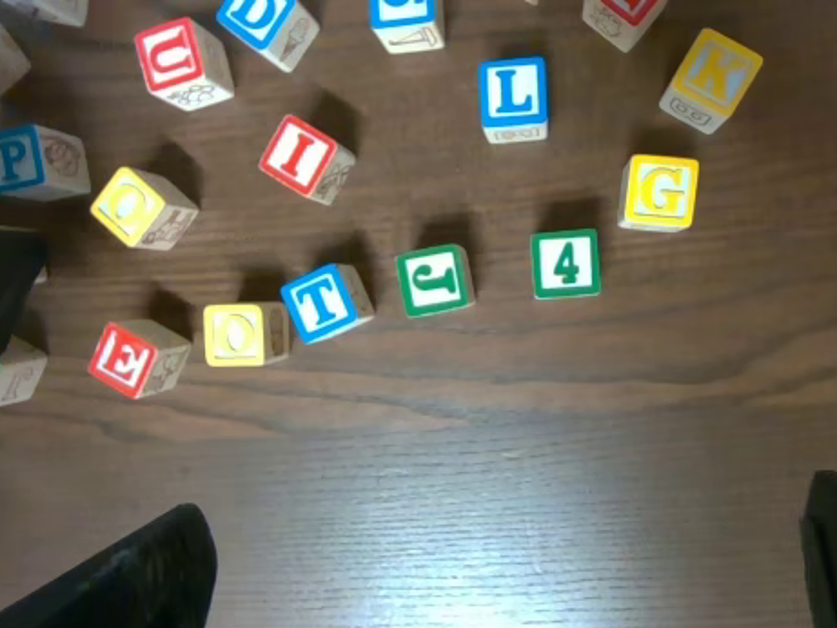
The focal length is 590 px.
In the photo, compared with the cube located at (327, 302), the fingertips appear lower.
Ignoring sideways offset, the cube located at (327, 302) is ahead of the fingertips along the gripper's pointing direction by 18.7 cm.
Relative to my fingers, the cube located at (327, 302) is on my left.
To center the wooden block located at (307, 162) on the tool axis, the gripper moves 8.8 cm left and 2.5 cm up.
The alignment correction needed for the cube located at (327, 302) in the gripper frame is 7.8 cm left and 3.6 cm down.
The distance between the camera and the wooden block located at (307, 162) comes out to 27.8 cm.
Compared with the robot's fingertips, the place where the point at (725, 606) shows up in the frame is lower.
